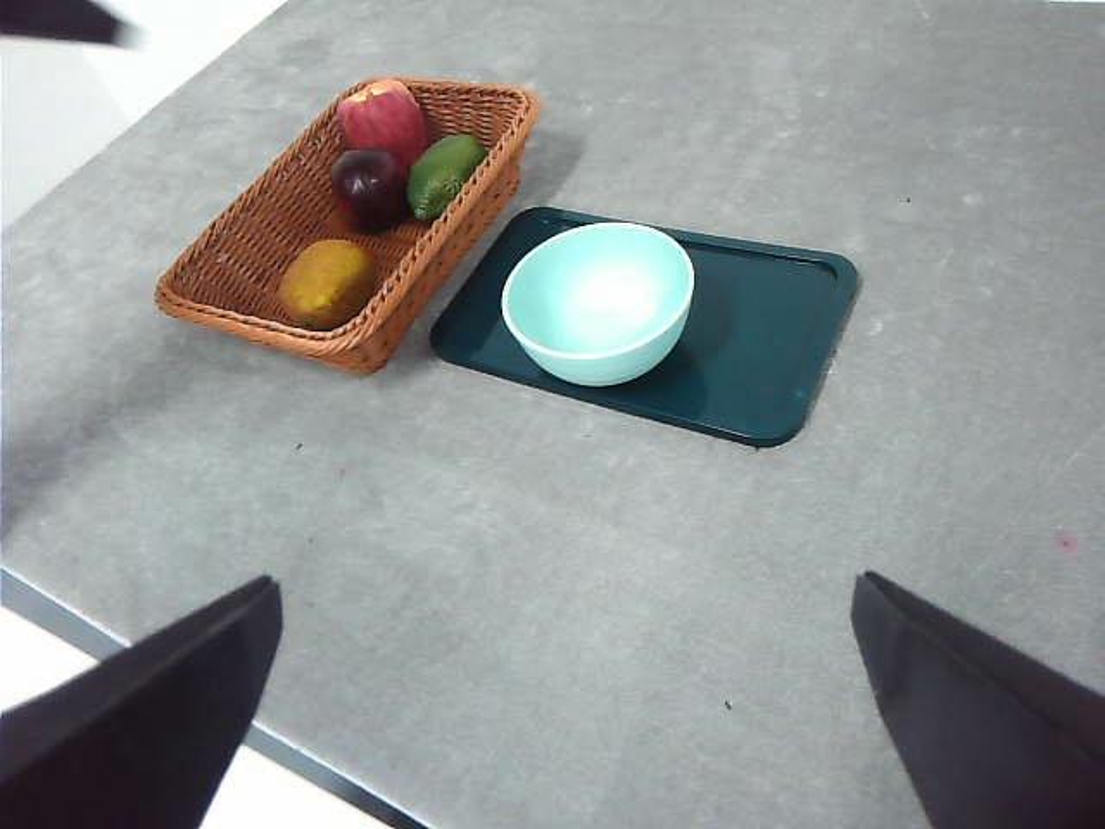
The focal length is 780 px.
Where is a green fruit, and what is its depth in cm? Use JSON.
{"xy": [442, 173], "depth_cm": 58.9}
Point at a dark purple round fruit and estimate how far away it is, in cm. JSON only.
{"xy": [366, 180], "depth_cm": 59.4}
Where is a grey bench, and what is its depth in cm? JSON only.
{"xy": [570, 534], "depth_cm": 44.4}
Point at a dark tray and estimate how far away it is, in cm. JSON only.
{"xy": [760, 344], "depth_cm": 49.8}
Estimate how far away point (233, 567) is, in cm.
47.4
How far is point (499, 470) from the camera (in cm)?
48.1
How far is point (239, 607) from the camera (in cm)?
11.0
